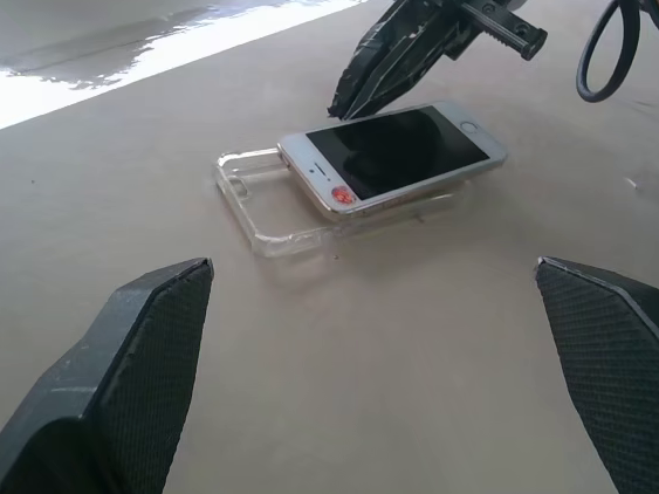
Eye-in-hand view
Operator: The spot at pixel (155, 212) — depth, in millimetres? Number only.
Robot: 199
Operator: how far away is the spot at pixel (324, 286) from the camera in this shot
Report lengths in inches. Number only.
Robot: 7.4
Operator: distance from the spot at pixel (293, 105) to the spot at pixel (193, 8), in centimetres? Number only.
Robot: 12.8
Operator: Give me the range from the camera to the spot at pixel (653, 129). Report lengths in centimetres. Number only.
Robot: 33.3
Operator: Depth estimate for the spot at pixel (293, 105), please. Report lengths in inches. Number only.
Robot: 10.5
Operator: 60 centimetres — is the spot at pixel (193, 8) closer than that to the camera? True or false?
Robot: True.
